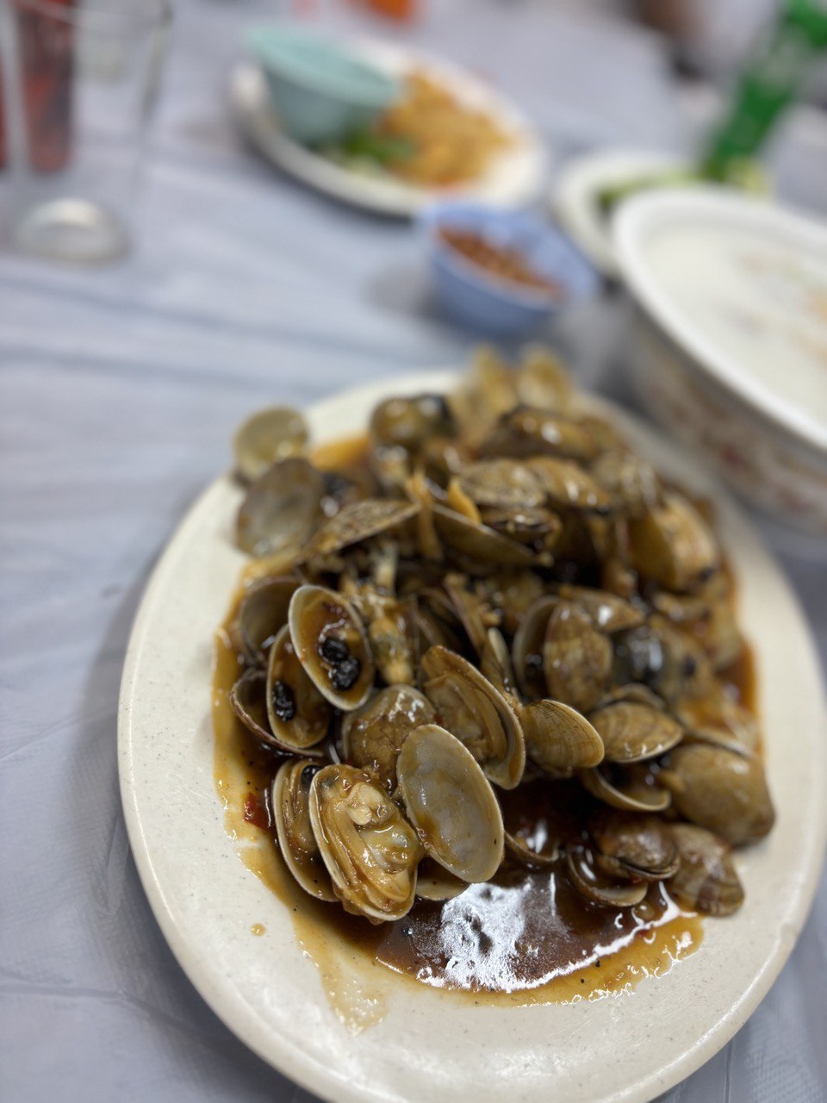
Edge to edge, how wide is the open clam shell seen at [451, 803] in centimetres? Reply in plain English.
The breadth of the open clam shell seen at [451, 803] is about 2.7 cm.

Which object is longer along its longest side, the teal bowl seen at [319, 84] or the open clam shell seen at [451, 803]? Reply in plain English.
When sizing up the teal bowl seen at [319, 84] and the open clam shell seen at [451, 803], the larger one is the teal bowl.

Checking: how far is the open clam shell seen at [451, 803] from my camera right now in centimetres? Reply in plain English.
By my estimate, the open clam shell seen at [451, 803] is 31.5 cm from the camera.

